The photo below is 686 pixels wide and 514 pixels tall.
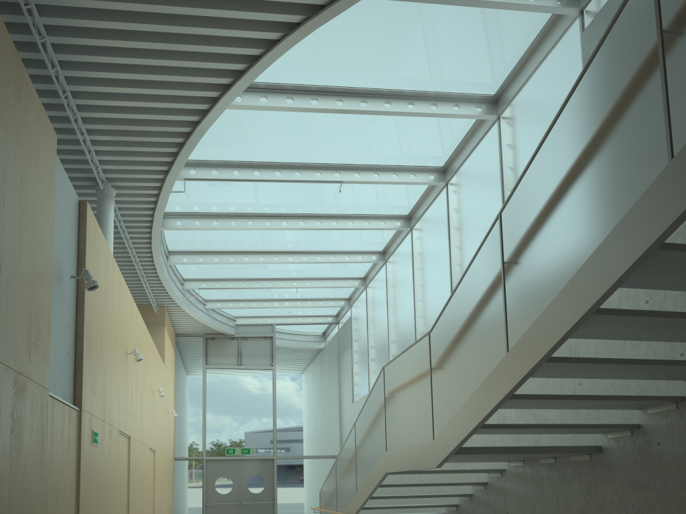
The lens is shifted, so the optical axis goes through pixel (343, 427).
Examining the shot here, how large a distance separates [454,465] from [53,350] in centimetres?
571

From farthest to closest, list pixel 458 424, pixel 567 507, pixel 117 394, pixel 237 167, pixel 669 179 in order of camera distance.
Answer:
pixel 237 167 > pixel 117 394 > pixel 567 507 > pixel 458 424 > pixel 669 179

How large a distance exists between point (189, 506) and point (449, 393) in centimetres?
1240

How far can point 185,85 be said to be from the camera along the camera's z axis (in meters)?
5.78

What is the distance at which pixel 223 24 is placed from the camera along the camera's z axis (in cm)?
501

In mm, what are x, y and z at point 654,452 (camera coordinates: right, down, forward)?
(2508, 206, 4577)

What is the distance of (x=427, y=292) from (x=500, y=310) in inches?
239

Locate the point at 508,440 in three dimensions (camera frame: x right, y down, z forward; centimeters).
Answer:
(201, 16, 693)

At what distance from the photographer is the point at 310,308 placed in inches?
640

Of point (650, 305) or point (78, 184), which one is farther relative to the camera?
point (78, 184)

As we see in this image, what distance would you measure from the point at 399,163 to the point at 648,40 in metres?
6.47

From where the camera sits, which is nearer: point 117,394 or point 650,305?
point 650,305

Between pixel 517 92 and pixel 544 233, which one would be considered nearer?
pixel 544 233

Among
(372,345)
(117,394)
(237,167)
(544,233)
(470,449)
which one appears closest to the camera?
(544,233)

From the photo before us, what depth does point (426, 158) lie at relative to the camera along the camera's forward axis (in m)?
8.52

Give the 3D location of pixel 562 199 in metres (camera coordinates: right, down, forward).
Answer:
(1.23, -1.27, 3.18)

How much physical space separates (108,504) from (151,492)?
439cm

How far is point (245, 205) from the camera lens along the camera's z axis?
9.53 metres

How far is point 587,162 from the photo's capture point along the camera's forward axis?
2.96 metres

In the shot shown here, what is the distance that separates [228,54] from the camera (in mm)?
5445

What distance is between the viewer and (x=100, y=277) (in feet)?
20.2

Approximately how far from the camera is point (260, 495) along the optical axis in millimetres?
16232

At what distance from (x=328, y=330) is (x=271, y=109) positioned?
1052 centimetres
